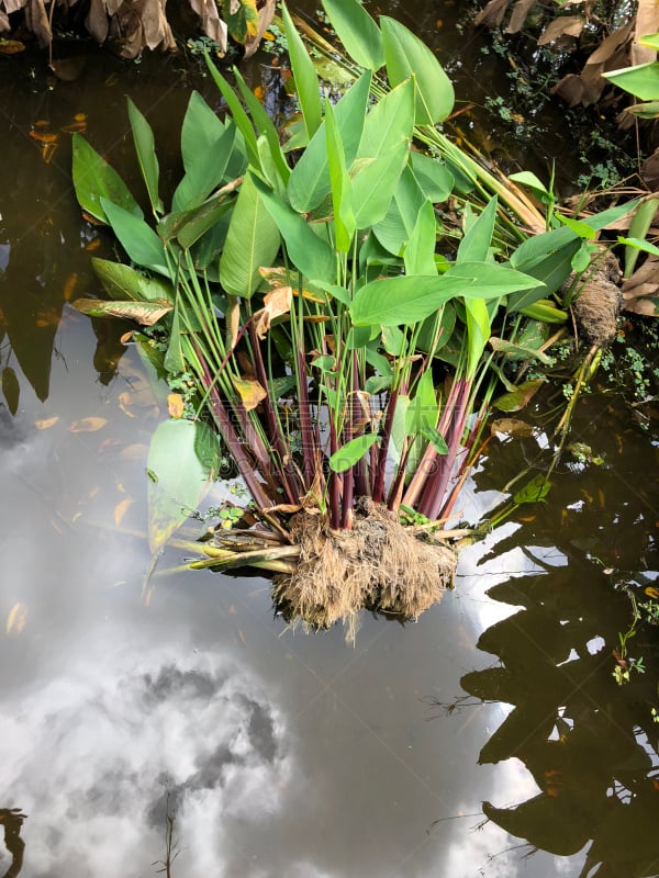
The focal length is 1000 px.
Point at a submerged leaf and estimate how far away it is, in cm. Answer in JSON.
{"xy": [178, 474], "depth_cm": 192.9}
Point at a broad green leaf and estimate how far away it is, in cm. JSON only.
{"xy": [432, 293], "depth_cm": 164.9}
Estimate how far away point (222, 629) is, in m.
1.895
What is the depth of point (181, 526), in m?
1.957
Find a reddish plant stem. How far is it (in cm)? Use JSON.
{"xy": [271, 420], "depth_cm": 198.5}
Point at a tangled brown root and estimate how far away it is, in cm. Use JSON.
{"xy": [361, 569], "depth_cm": 188.6}
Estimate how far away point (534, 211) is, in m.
2.478
